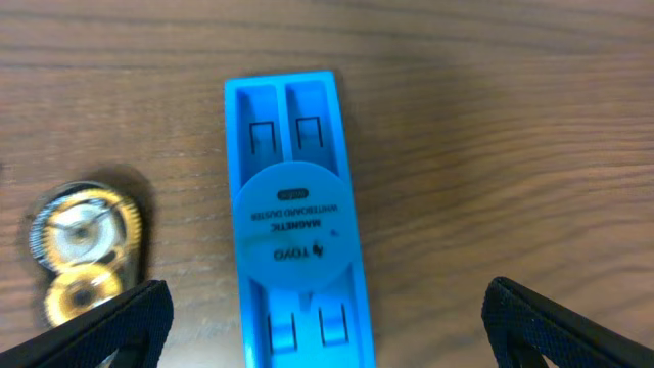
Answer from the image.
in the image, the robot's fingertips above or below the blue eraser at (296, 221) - Below.
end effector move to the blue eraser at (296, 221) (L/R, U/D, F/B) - Left 11 millimeters, up 1 millimeter and forward 45 millimeters.
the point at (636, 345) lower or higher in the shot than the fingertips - Lower.
